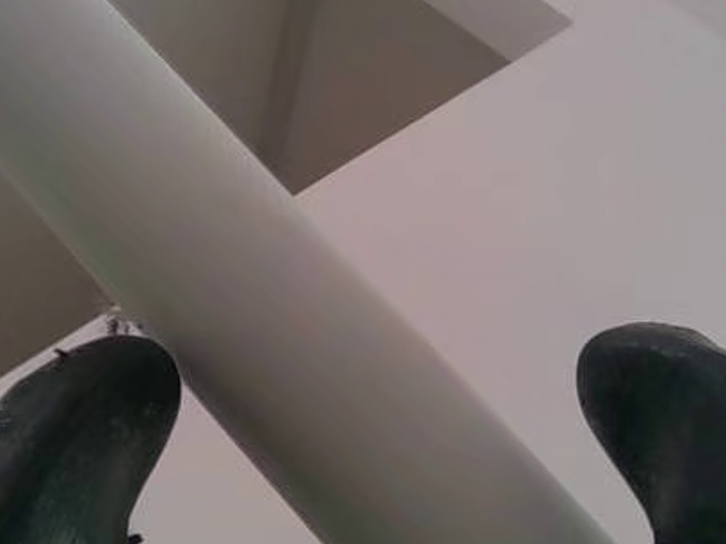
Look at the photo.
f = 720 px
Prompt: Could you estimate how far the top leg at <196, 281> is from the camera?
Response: 3.6 inches

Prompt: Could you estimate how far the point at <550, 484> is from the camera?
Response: 3.7 inches

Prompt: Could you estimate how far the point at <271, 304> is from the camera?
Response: 3.6 inches

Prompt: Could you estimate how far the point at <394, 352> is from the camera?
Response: 3.6 inches

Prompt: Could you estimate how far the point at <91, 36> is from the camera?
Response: 3.7 inches

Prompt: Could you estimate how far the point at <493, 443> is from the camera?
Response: 3.6 inches

